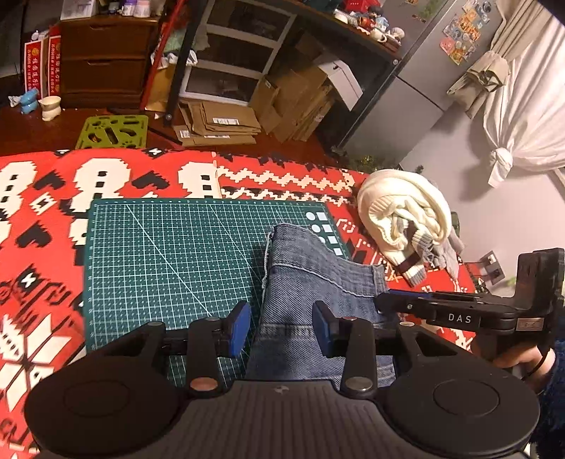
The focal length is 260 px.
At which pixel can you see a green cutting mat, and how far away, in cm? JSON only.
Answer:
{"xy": [177, 254], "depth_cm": 23.5}

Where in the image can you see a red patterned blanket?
[46,247]

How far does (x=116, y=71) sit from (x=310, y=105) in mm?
981

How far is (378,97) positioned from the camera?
1159mm

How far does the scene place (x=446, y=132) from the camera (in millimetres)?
1339

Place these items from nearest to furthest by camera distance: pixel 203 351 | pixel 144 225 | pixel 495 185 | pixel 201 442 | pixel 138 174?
pixel 201 442 → pixel 203 351 → pixel 144 225 → pixel 138 174 → pixel 495 185

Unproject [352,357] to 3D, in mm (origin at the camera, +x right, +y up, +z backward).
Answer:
(21, -34, -73)

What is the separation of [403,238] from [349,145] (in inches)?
48.89

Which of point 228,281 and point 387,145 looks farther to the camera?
point 387,145

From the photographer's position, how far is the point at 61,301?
161mm

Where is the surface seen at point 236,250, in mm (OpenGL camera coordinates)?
(-46, -6, -267)

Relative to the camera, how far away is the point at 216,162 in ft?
1.08

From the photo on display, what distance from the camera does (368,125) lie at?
131.8 centimetres

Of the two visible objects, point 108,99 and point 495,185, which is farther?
point 495,185

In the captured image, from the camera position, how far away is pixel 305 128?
1352 millimetres

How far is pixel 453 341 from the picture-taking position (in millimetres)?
333

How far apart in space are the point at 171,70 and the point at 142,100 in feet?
0.64

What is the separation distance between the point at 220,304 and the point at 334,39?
1.41 metres

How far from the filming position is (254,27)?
1.01 m

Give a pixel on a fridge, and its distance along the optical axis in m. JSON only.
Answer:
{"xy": [423, 71], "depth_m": 1.003}
